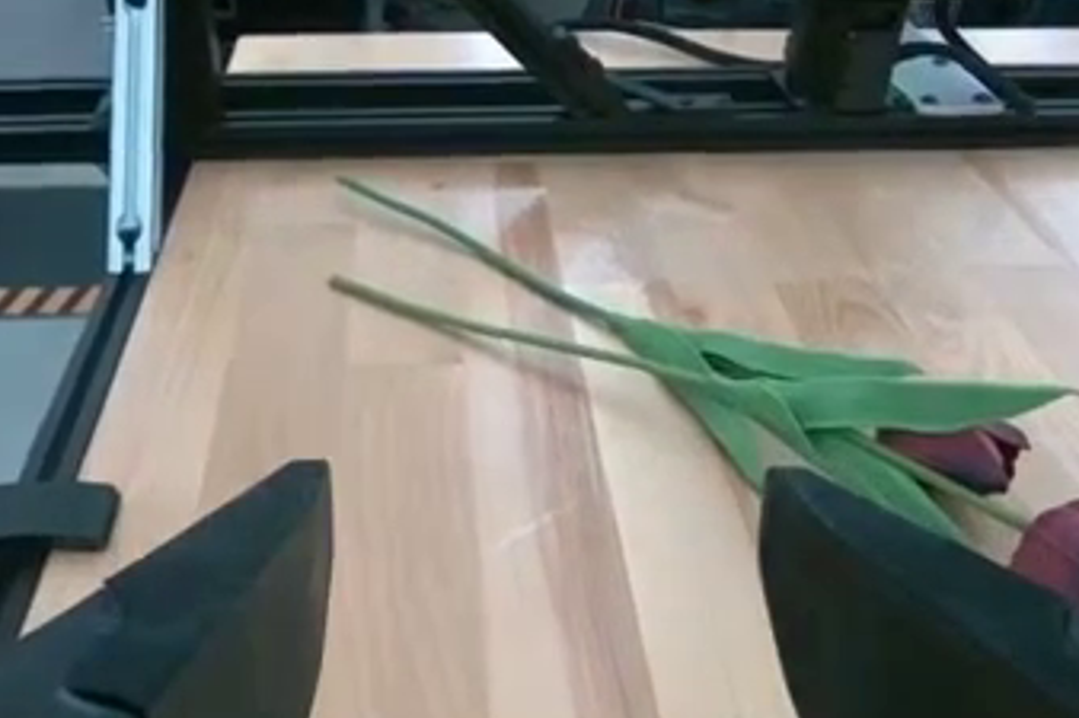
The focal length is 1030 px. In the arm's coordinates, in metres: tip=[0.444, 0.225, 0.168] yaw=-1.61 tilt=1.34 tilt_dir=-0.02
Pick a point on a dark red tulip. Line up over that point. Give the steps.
Dark red tulip: at (972, 457)
Spot straight below the gripper: below the picture
Error right in the picture ≈ 0.144 m
Error up in the picture ≈ 0.169 m
Picture right, in the arm's axes = (cos(yaw), sin(yaw)) = (cos(-1.61), sin(-1.61)) = (-0.039, -0.999)
Picture up, in the arm's axes = (-sin(yaw), cos(yaw)) = (0.999, -0.039)
Move = error right · picture right + error up · picture up = 0.144 · (-0.039, -0.999) + 0.169 · (0.999, -0.039) = (0.163, -0.150) m
Goal = tip + move = (0.444, 0.225) + (0.163, -0.150) = (0.607, 0.075) m
Length of the move = √(0.163² + (-0.150)²) = 0.222 m
Lined up to begin with (within 0.02 m)? 0.222 ≥ 0.02, so no
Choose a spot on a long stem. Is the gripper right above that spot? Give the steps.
Long stem: at (432, 221)
Spot straight below the gripper: below the picture
Error right in the picture ≈ -0.033 m
Error up in the picture ≈ 0.358 m
Picture right, in the arm's axes = (cos(yaw), sin(yaw)) = (cos(-1.61), sin(-1.61)) = (-0.039, -0.999)
Picture up, in the arm's axes = (-sin(yaw), cos(yaw)) = (0.999, -0.039)
Move = error right · picture right + error up · picture up = -0.033 · (-0.039, -0.999) + 0.358 · (0.999, -0.039) = (0.359, 0.019) m
Goal = tip + move = (0.444, 0.225) + (0.359, 0.019) = (0.803, 0.244) m
Length of the move = √(0.359² + 0.019²) = 0.360 m
Lined up (within 0.02 m)? 0.360 ≥ 0.02, so no
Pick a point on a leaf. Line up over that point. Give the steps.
Leaf: at (920, 406)
Spot straight below the gripper: below the picture
Error right in the picture ≈ 0.133 m
Error up in the picture ≈ 0.186 m
Picture right, in the arm's axes = (cos(yaw), sin(yaw)) = (cos(-1.61), sin(-1.61)) = (-0.039, -0.999)
Picture up, in the arm's axes = (-sin(yaw), cos(yaw)) = (0.999, -0.039)
Move = error right · picture right + error up · picture up = 0.133 · (-0.039, -0.999) + 0.186 · (0.999, -0.039) = (0.181, -0.140) m
Goal = tip + move = (0.444, 0.225) + (0.181, -0.140) = (0.625, 0.085) m
Length of the move = √(0.181² + (-0.140)²) = 0.229 m
Lined up to begin with (within 0.02 m)? 0.229 ≥ 0.02, so no
